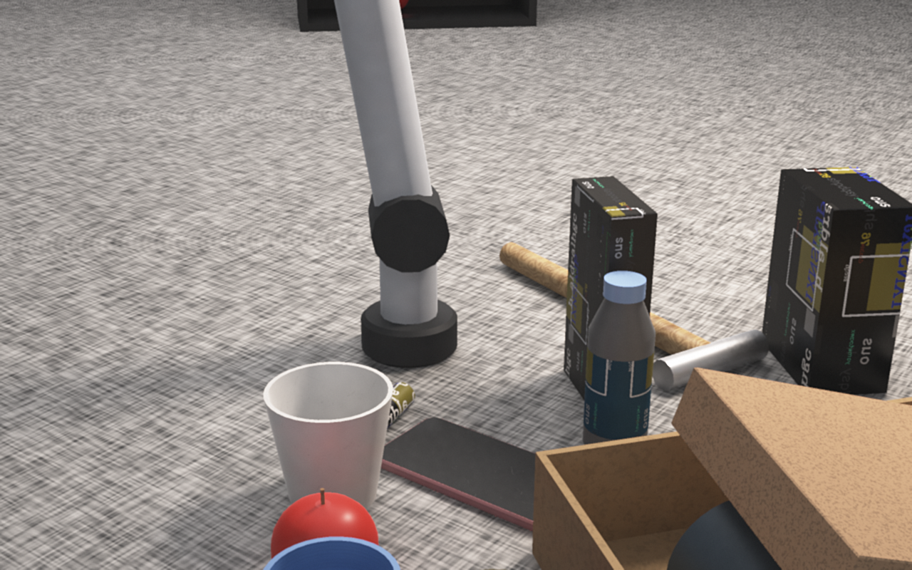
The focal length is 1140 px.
Question: Quick check: how far is the spot at pixel (15, 478) from the phone at pixel (467, 468) (centimetres)? Just the number.
Answer: 32.3

Question: Depth to the bottle at pixel (619, 363), please. Use centimetres. Just the number.
Answer: 81.6

Question: Camera distance of the phone at pixel (467, 468) (centimetres)? Just the number.
Answer: 81.5

Question: Out of the box at pixel (836, 278) and the cup at pixel (331, 442), which one is the farther away?
Answer: box

